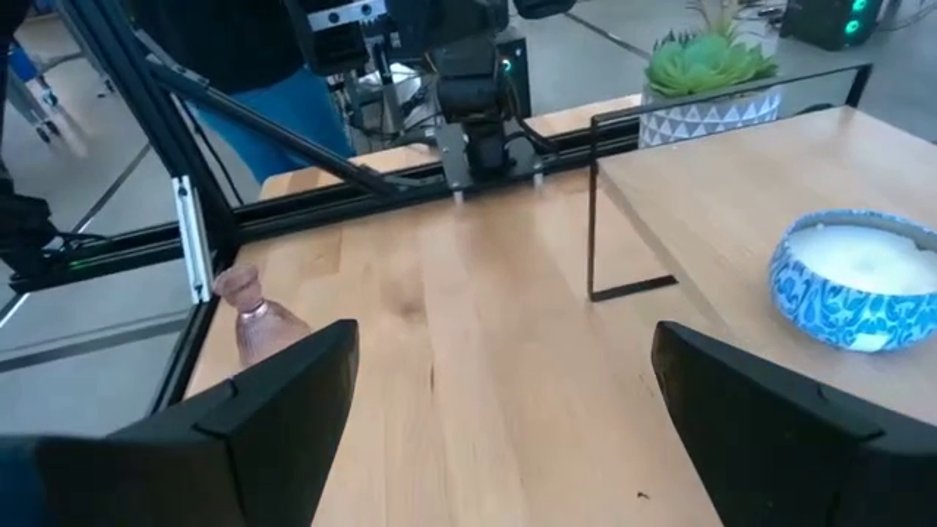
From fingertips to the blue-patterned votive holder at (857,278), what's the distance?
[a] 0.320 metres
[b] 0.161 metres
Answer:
b
